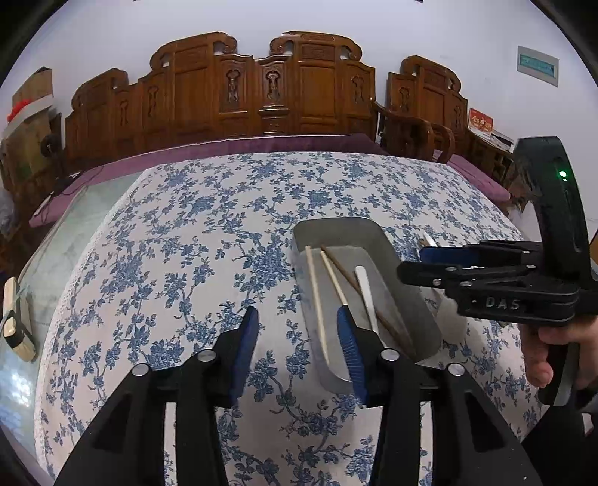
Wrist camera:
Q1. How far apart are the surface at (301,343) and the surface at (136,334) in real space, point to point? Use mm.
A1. Straight line: 204 mm.

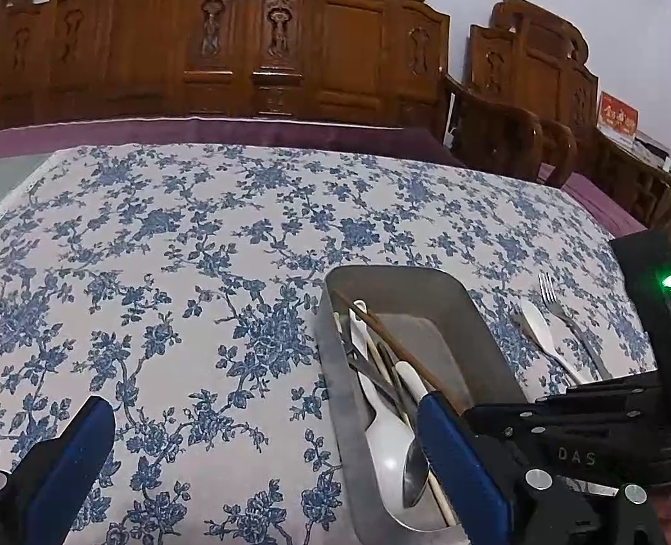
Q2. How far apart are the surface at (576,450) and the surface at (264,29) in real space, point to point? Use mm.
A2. Straight line: 1328 mm.

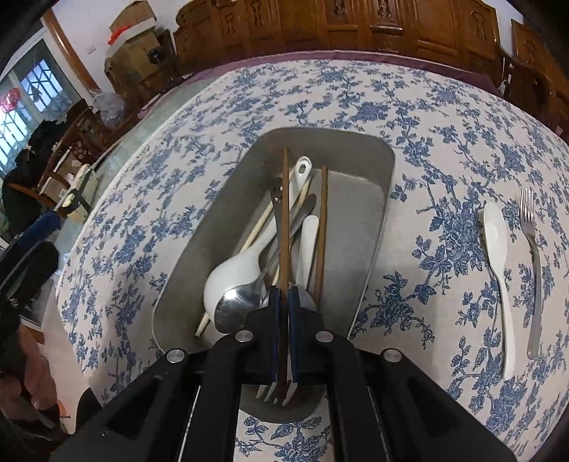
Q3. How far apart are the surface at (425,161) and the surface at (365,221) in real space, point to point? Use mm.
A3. Straight line: 112 mm.

